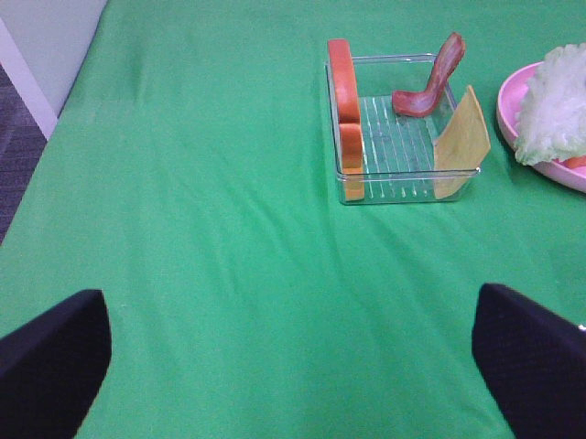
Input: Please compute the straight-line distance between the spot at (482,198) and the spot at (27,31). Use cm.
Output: About 52.5 cm
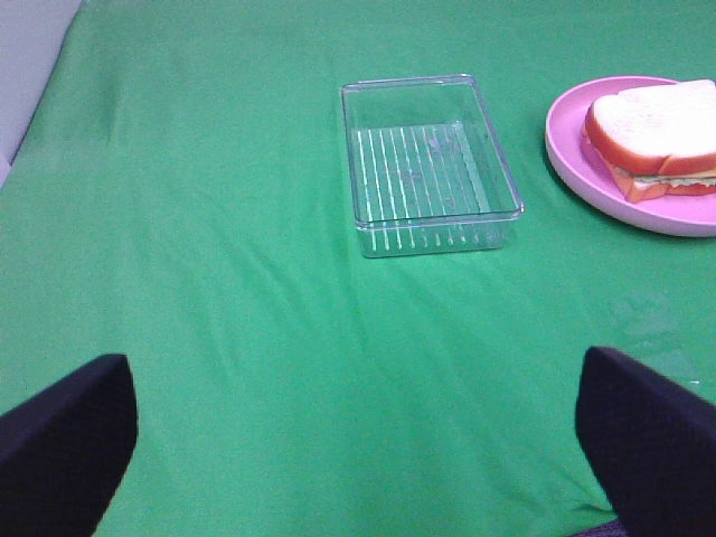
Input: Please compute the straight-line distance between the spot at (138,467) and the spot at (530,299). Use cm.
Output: About 30.2 cm
